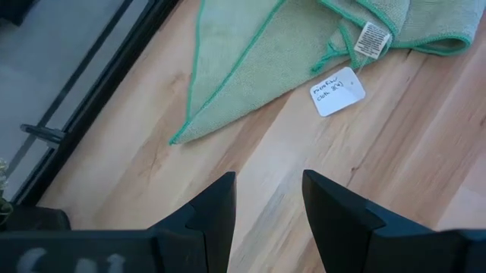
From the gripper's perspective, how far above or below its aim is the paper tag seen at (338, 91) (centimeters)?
1.4 centimetres up

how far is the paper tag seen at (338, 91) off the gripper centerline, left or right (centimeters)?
8.8 centimetres right

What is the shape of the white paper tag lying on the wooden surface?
The white paper tag is roughly rectangular.

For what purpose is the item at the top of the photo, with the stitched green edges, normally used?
Wiping and cleaning surfaces.

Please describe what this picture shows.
The picture shows a light green cloth with labels attached, lying on a wooden surface, with the dark jaws of a gripper in the foreground and a dark-framed object at the left.

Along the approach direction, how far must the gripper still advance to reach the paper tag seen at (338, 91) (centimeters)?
16.6 centimetres

